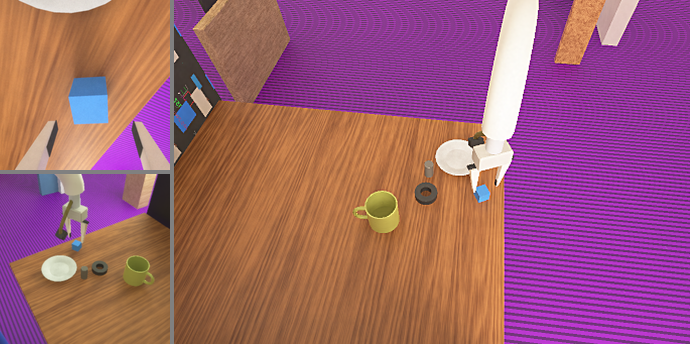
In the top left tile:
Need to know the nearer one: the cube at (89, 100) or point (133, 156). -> the cube at (89, 100)
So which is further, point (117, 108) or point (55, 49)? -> point (117, 108)
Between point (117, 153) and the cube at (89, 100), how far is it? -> 155.2 cm
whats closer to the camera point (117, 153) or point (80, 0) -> point (80, 0)
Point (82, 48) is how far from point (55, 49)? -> 2.6 cm
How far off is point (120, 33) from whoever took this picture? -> 11.8 cm
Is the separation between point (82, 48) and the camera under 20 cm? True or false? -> true
